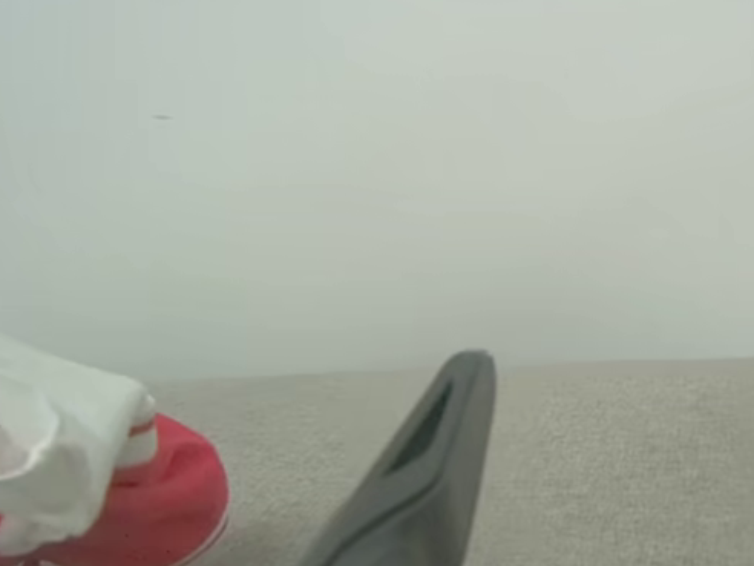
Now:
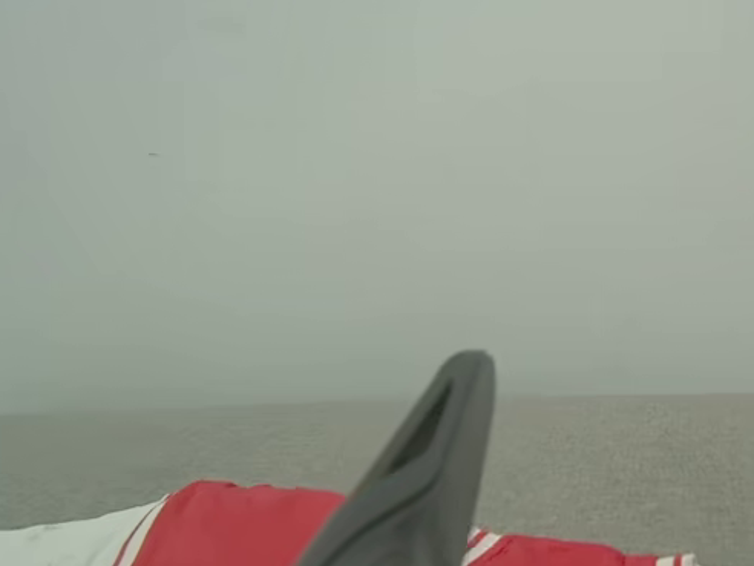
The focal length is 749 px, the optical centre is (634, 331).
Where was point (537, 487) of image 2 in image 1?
[567, 454]
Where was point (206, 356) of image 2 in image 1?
[219, 328]
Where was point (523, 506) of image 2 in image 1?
[553, 475]
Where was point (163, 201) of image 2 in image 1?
[170, 166]
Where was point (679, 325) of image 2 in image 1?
[710, 288]
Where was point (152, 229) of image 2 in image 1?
[160, 196]
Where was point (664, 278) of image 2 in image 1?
[694, 238]
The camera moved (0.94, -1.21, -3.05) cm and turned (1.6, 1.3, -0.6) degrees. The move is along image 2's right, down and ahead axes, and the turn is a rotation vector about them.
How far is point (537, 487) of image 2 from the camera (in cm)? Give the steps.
Same point in image 1: (567, 454)
Lens distortion: small
Corrected for the turn = (567, 454) rotated by (-1.6, -1.3, 0.6) degrees = (548, 475)
Shift in y = 475 - 487 = -12 px
Pixels from centre = 475 - 331 = 144 px
Depth = (focal length * move down - pixels from centre * move ahead) / shift = (749 * (-1.21) - 144 * (-3.05)) / (-12) = (-906.29 - (-439.2)) / (-12) = -467.09 / (-12) = 38.9 cm
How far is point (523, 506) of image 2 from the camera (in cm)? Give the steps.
Same point in image 1: (553, 475)
Lens distortion: small
Corrected for the turn = (553, 475) rotated by (-1.6, -1.3, 0.6) degrees = (534, 496)
Shift in x = 534 - 523 = 11 px
Pixels from centre = 534 - 634 = -100 px
Depth = (focal length * move right - pixels from centre * move ahead) / shift = (749 * 0.94 - (-100) * (-3.05)) / 11 = (704.06 - 305) / 11 = 399.06 / 11 = 36.3 cm
